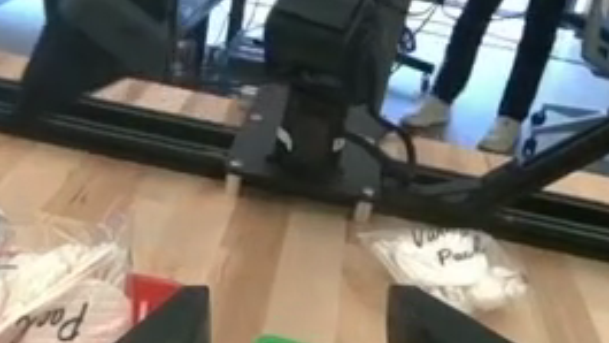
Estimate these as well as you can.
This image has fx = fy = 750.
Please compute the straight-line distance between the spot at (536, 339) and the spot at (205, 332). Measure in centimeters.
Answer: Close to 45.3 centimeters.
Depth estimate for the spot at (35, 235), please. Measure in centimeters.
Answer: About 49.1 centimeters.
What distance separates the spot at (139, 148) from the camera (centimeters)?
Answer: Its depth is about 62.4 centimeters.
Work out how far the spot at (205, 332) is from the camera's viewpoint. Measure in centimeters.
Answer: 8.9 centimeters or so.
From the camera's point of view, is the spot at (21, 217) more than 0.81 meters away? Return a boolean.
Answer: false
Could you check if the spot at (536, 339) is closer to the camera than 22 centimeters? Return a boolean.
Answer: false
